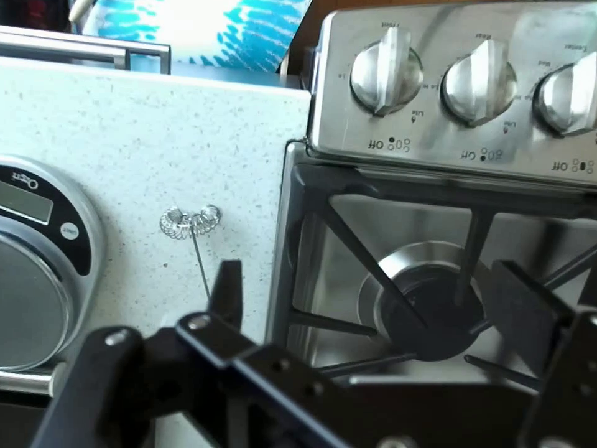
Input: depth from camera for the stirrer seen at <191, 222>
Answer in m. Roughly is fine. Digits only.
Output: 0.38
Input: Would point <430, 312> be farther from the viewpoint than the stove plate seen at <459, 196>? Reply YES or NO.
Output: YES.
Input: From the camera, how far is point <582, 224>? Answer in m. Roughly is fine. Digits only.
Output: 0.38
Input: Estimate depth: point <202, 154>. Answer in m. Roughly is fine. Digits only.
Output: 0.37
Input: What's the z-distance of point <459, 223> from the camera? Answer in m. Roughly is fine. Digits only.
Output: 0.39
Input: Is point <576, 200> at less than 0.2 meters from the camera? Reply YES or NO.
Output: NO.
